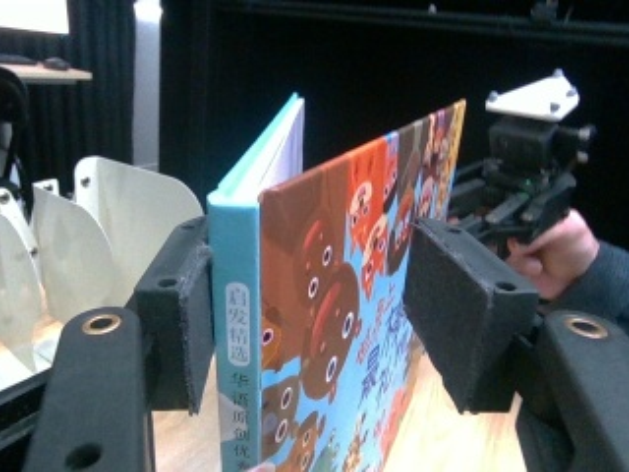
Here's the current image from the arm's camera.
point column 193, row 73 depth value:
1.36 m
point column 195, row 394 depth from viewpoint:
0.08 m
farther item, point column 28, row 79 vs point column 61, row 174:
point column 61, row 174
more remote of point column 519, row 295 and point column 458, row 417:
point column 458, row 417
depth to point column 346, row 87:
1.27 m
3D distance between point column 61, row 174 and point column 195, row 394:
2.27 m
